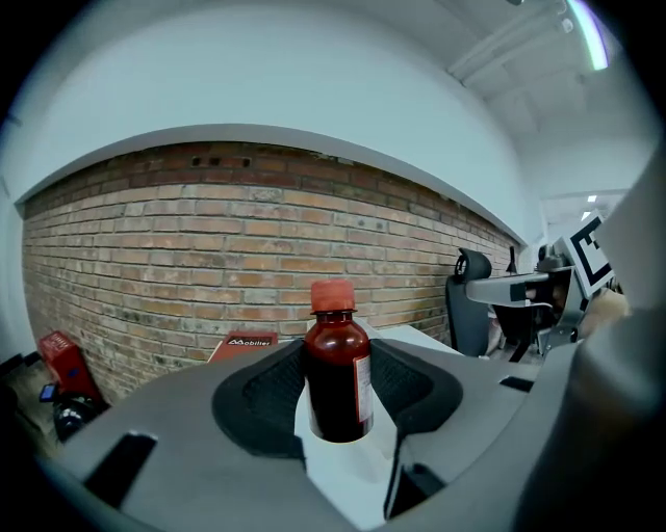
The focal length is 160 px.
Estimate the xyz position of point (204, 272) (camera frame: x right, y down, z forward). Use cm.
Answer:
(-41.7, 2.4, 42.4)

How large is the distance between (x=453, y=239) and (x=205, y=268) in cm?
116.4

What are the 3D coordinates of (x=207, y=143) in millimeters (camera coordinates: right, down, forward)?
(-447, -433, 382)

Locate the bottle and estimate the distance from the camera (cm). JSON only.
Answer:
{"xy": [337, 377], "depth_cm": 8.1}

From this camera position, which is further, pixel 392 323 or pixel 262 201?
pixel 392 323

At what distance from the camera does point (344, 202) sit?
1.830 feet

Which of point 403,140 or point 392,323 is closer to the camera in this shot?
point 403,140

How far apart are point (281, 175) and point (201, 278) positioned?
438 mm

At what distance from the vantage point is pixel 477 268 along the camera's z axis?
589 mm

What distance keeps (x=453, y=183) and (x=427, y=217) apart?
20.3 centimetres

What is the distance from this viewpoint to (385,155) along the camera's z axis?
17.73 inches

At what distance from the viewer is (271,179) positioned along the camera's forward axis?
472mm

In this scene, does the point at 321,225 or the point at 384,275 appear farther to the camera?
the point at 384,275

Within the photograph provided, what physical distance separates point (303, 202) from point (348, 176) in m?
0.207

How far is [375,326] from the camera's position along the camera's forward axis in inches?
25.00

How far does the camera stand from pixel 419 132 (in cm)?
47.5

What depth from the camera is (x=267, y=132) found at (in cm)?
35.9

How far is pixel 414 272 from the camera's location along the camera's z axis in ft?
2.247
